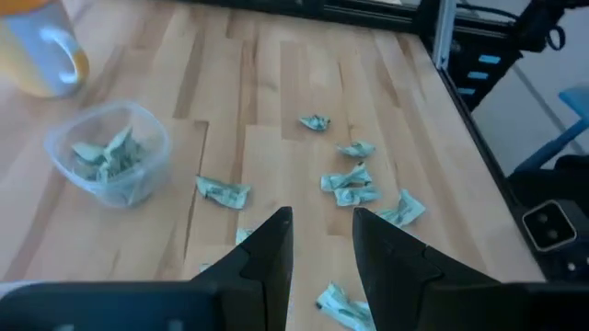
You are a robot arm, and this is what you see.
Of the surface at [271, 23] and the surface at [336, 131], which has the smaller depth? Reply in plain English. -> the surface at [336, 131]
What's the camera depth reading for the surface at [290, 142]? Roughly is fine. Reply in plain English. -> I'd estimate 0.36m.
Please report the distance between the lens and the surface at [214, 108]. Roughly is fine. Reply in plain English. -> Somewhere near 0.37m.
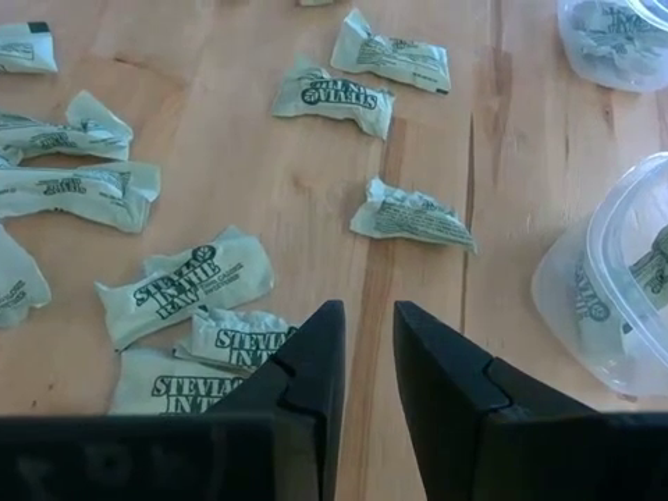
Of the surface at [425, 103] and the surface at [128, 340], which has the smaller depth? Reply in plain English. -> the surface at [128, 340]
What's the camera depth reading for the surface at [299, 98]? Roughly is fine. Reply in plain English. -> I'd estimate 0.20m.
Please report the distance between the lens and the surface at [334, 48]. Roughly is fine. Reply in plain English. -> Somewhere near 0.22m.
